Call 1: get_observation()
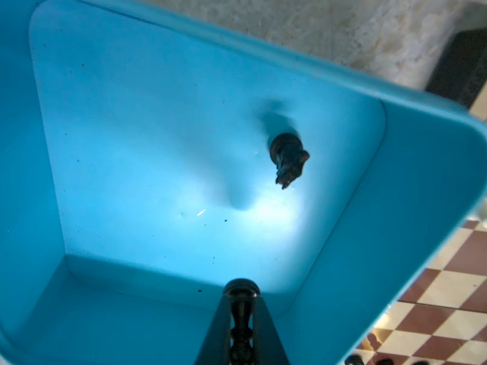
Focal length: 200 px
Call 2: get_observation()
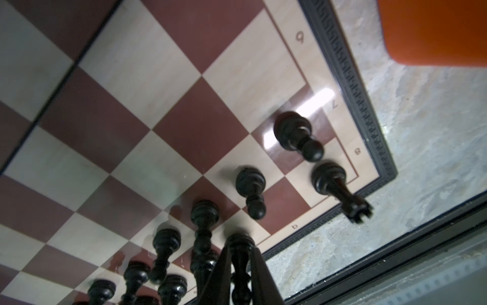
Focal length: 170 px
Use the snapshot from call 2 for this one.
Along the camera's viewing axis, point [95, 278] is 11.4 centimeters out.
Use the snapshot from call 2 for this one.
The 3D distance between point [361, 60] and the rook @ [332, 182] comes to 5.9 centimeters.
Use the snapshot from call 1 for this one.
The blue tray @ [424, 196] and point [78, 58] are 16.2 centimeters apart.
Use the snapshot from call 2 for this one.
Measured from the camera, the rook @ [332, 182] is 8.6 centimeters away.
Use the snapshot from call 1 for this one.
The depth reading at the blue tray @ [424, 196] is 7.9 centimeters.
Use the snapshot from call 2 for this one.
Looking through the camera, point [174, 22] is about 5.9 centimeters away.
